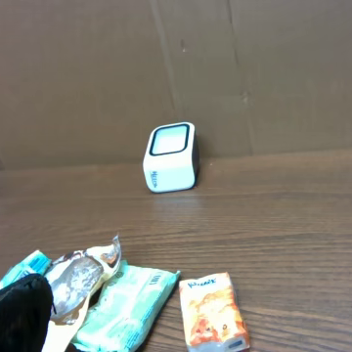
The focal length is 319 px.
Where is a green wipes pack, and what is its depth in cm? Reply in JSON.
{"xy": [125, 305], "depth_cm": 31.1}
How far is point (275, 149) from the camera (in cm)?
62.4
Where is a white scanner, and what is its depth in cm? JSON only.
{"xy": [171, 155], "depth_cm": 54.9}
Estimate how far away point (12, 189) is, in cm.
75.5
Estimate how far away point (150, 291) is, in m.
0.323
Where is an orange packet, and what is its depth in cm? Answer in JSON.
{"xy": [212, 312], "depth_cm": 27.7}
